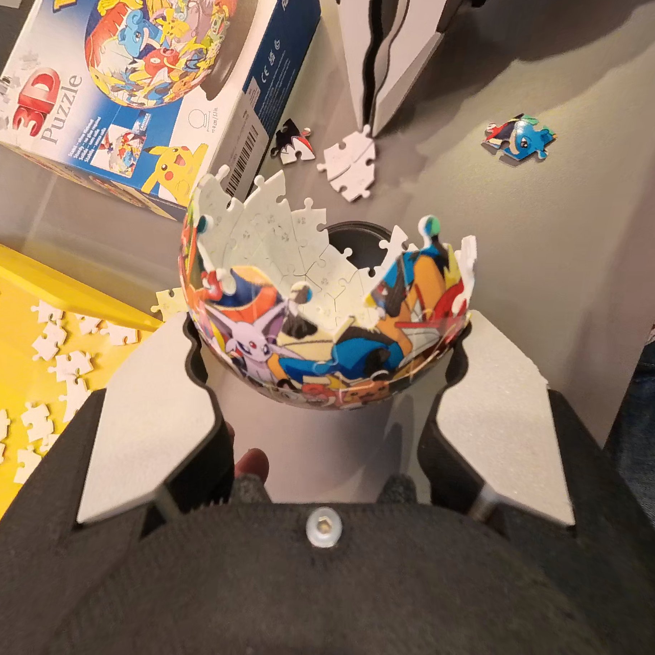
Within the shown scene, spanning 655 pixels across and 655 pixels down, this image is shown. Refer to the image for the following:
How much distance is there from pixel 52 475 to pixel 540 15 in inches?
13.31

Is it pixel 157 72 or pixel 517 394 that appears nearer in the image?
pixel 517 394

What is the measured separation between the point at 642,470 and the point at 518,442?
21.5 centimetres

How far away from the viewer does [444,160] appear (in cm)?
19.9

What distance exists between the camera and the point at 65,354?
0.251 m

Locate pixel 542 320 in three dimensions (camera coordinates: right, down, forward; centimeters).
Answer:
(13.3, -0.5, 18.0)

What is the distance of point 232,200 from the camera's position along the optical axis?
0.466 ft

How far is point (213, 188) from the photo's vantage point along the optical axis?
4.40 inches

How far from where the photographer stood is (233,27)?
0.610 ft

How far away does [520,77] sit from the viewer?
7.58 inches

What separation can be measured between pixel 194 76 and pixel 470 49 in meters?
0.190

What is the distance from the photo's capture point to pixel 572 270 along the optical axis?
0.584 feet

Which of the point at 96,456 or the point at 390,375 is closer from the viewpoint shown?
the point at 96,456

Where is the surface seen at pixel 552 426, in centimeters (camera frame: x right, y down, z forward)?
(5.4, 2.4, 7.0)

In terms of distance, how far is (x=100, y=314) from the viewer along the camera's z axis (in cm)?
14.6

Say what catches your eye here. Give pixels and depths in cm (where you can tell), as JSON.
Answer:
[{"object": "yellow tray", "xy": [56, 283]}, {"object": "half-built puzzle ball", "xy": [317, 347], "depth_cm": 7.9}]

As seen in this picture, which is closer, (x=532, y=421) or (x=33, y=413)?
(x=532, y=421)

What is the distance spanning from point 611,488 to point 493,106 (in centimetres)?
23.3
